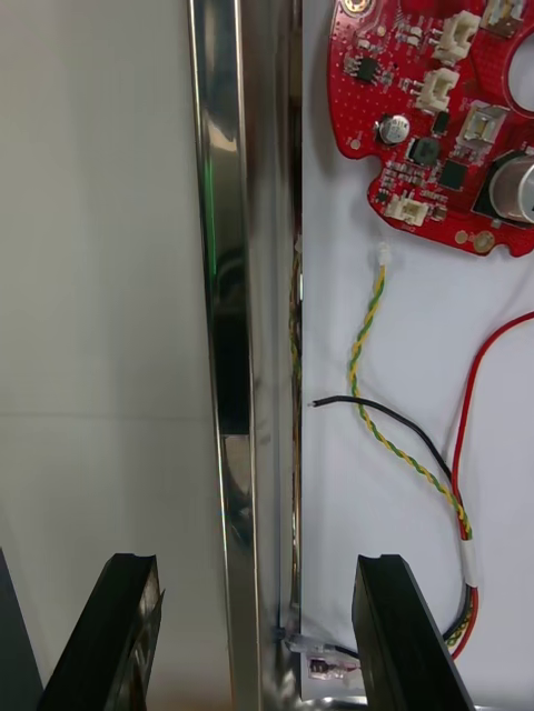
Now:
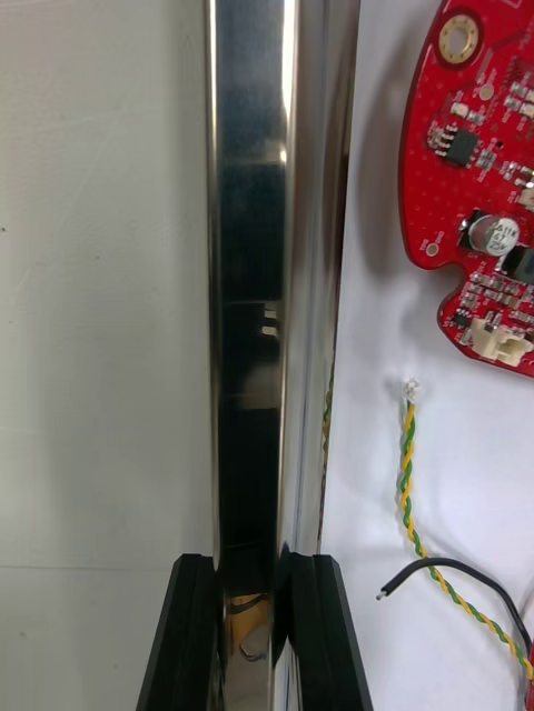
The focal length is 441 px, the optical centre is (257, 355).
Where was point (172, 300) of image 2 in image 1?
[187, 203]
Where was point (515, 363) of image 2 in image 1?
[419, 223]
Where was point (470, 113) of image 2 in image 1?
[371, 46]
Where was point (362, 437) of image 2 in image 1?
[327, 304]
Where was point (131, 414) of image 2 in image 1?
[161, 292]
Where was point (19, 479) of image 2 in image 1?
[83, 346]
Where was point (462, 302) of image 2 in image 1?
[382, 184]
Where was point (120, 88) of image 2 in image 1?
[149, 53]
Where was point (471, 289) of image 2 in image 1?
[387, 173]
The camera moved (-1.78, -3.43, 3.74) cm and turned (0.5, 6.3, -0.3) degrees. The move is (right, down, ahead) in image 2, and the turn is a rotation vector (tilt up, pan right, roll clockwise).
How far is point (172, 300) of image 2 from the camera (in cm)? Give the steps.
Same point in image 1: (187, 203)
Lens distortion: small
Corrected for the turn = (187, 203) rotated by (-0.5, -6.3, 0.3) degrees = (137, 203)
Disparity in y = 203 - 300 = -97 px
Pixels from centre = 203 - 355 = -152 px
Depth = (focal length * move down - pixels from centre * move ahead) / disparity = (441 * (-3.43) - (-152) * 3.74) / (-97) = (-1512.63 - (-568.48)) / (-97) = -944.15 / (-97) = 9.7 cm
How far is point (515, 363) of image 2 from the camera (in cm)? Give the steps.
Same point in image 1: (419, 223)
Lens distortion: small
Corrected for the turn = (419, 223) rotated by (-0.5, -6.3, 0.3) degrees = (366, 232)
Disparity in x = 366 - 515 = -149 px
Pixels from centre = 366 - 257 = 109 px
Depth = (focal length * move right - pixels from centre * move ahead) / disparity = (441 * (-1.78) - 109 * 3.74) / (-149) = (-784.98 - 407.66) / (-149) = -1192.64 / (-149) = 8.0 cm
